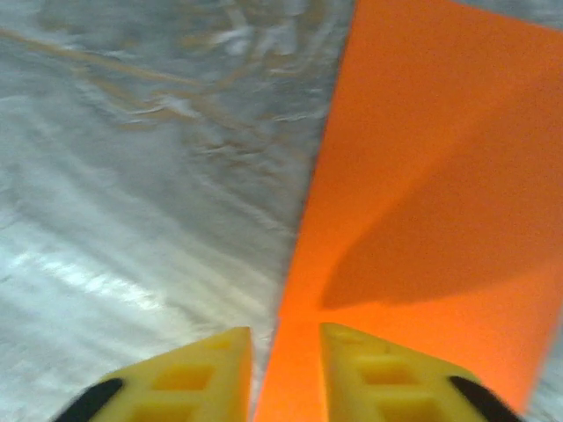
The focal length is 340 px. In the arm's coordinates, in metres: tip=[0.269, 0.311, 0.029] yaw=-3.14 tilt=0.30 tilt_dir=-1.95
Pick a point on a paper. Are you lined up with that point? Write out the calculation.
Paper: at (422, 176)
Where the gripper would land: (281, 318)
Gap right in the picture ≈ 0.043 m
Gap up in the picture ≈ 0.043 m
Picture right, in the arm's axes = (cos(yaw), sin(yaw)) = (cos(-3.14), sin(-3.14)) = (-1.000, -0.002)
Picture up, in the arm's axes = (-sin(yaw), cos(yaw)) = (0.002, -1.000)
Move = gap right · picture right + gap up · picture up = 0.043 · (-1.000, -0.002) + 0.043 · (0.002, -1.000) = (-0.043, -0.043) m
Goal = tip + move = (0.269, 0.311) + (-0.043, -0.043) = (0.226, 0.268) m
Length of the move = √((-0.043)² + (-0.043)²) = 0.061 m
Lined up (within 0.02 m)? 0.061 ≥ 0.02, so no
